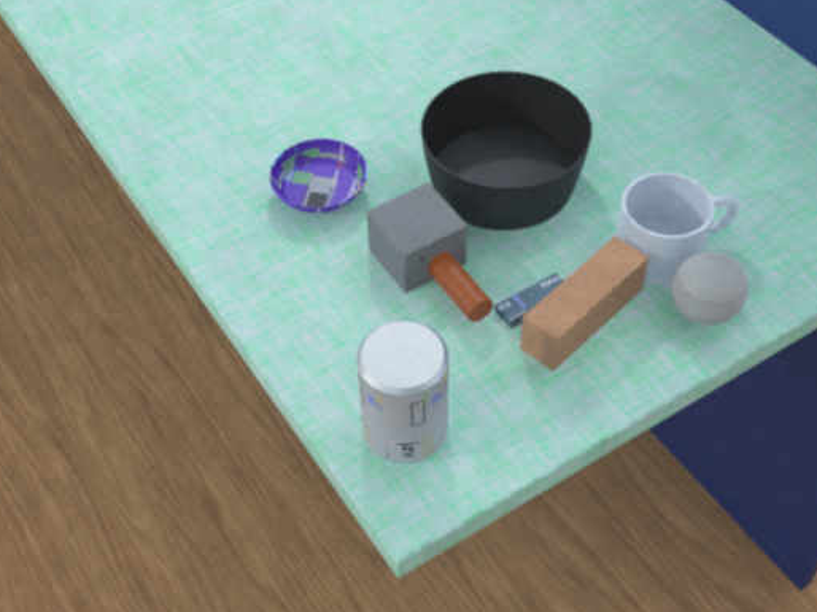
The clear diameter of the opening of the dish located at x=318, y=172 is 10cm.
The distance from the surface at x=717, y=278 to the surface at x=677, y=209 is 13cm.
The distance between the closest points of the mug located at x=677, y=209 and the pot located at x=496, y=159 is 5cm.
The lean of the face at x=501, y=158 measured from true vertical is 90°.
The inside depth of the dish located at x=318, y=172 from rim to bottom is 2cm.
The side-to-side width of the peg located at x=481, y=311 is 3cm.
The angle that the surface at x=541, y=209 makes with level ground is 80°.
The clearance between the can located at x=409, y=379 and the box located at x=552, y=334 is 10cm.
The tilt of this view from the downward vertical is 39°.
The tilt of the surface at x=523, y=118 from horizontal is 80°.
